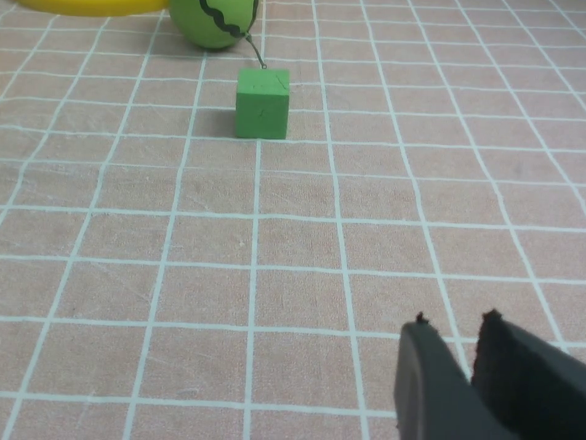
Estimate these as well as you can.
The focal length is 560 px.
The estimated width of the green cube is 3.5 centimeters.
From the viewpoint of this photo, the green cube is 37.6 centimeters away.
